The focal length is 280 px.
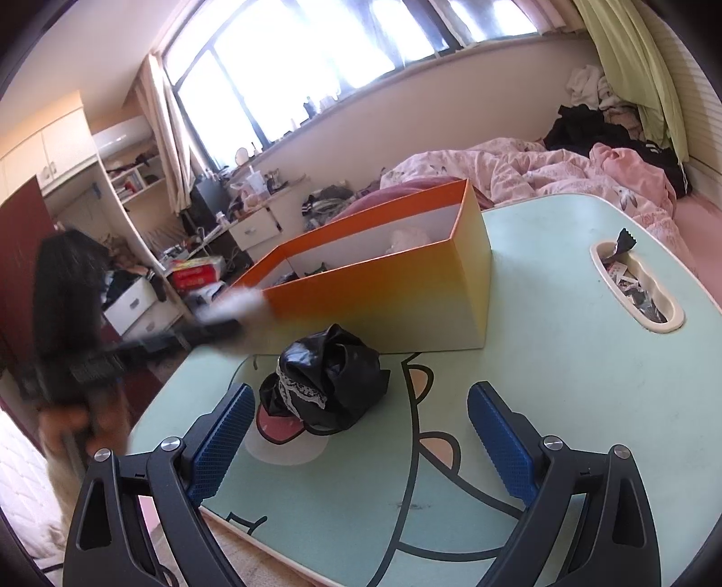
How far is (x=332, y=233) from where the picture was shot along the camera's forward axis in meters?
0.294

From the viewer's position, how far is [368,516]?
96 mm

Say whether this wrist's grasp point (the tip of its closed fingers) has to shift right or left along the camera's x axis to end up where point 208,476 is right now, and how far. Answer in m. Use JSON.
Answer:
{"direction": "left", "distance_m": 0.048}

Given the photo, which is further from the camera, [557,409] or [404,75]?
[404,75]

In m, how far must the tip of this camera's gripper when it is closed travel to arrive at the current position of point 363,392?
0.009

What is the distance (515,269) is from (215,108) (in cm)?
236.1

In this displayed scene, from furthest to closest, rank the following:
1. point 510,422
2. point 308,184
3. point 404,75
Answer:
point 308,184 > point 404,75 > point 510,422

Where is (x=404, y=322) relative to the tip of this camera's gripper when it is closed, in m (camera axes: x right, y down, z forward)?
(0.023, -0.028, 0.025)

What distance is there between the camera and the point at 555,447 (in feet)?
0.192

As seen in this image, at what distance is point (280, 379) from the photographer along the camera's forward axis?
0.461 feet

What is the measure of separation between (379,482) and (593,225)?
0.259m

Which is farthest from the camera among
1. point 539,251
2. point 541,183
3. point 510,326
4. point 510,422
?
point 541,183

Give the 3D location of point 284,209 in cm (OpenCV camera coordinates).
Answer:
(-42.2, -53.8, 142.0)

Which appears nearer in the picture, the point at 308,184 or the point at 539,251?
the point at 539,251

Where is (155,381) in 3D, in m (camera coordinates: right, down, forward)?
(-1.236, 0.445, 1.293)

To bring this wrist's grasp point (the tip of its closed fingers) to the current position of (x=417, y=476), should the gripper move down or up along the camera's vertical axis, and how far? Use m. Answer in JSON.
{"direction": "down", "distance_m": 0.037}

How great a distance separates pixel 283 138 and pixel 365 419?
5.797 ft

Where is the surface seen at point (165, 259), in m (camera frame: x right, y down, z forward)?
(-1.367, -0.332, 1.574)

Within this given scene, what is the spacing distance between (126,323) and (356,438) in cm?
194.4

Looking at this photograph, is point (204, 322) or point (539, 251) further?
point (539, 251)

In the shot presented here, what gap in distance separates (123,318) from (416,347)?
1.958 m

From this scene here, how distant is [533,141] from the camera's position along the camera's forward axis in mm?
931

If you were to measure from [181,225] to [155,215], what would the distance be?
0.273 m

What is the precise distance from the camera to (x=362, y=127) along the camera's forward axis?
1.250 meters

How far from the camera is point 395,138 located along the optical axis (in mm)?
1229

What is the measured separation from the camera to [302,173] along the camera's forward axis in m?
1.556

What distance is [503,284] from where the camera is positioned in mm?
179
